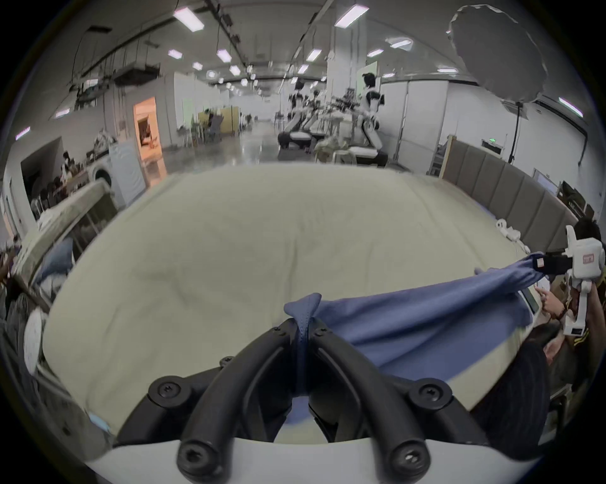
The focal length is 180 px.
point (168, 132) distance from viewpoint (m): 4.53
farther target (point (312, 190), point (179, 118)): point (179, 118)
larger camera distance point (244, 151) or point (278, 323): point (244, 151)
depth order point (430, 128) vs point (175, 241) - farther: point (430, 128)
